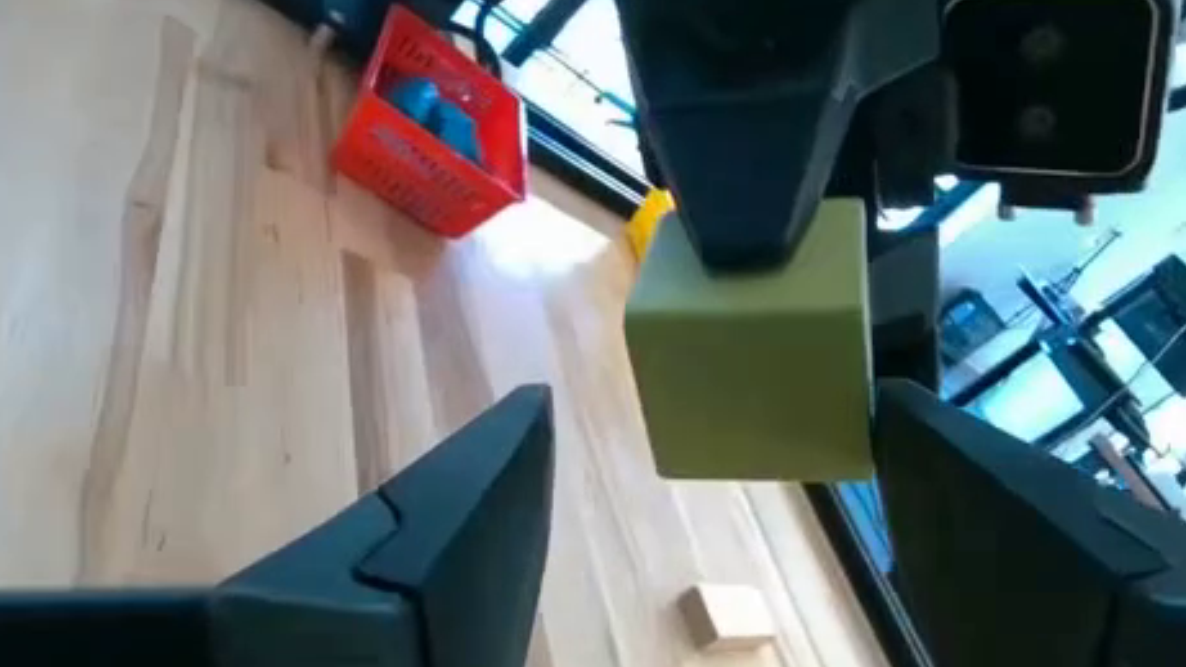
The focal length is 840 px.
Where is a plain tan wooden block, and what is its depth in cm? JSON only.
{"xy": [724, 616], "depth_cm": 43.8}
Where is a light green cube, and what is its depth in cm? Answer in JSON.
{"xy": [747, 341], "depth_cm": 10.9}
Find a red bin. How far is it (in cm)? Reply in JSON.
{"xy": [451, 194], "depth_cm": 50.1}
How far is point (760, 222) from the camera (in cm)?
11.8
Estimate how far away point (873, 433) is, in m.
0.110
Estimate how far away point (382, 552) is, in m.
0.064
